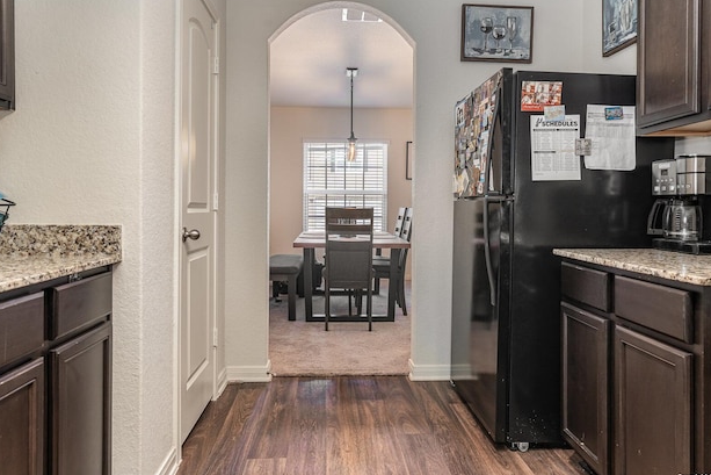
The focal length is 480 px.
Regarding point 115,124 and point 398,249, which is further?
point 398,249

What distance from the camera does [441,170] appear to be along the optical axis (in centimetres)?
305

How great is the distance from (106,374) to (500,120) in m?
1.81

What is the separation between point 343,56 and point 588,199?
3.29m

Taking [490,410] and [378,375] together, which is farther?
[378,375]

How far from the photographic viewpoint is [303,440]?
7.40 ft

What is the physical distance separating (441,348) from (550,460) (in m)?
1.08

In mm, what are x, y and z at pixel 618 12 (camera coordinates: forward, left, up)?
(2621, -1421, 1214)

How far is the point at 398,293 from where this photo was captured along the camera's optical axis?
5.45 metres

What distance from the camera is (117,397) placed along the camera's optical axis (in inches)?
63.0

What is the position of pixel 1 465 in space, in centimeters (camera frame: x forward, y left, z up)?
(105, 77, -49)

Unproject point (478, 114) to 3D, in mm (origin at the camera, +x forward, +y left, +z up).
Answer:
(2402, -609, 609)

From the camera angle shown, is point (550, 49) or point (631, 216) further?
point (550, 49)

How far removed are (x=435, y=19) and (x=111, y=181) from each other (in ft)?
7.42

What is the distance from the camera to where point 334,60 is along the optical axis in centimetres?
491

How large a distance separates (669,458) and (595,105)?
141 cm

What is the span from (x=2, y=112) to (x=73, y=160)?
0.25 m

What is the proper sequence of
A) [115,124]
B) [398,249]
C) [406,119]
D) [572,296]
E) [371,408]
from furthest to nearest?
[406,119], [398,249], [371,408], [572,296], [115,124]

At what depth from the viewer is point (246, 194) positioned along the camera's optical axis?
297cm

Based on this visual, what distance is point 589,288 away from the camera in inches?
72.2

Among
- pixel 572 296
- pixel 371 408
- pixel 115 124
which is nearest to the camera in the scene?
pixel 115 124

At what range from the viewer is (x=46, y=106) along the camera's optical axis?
1.55 metres

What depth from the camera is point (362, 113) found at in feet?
23.4
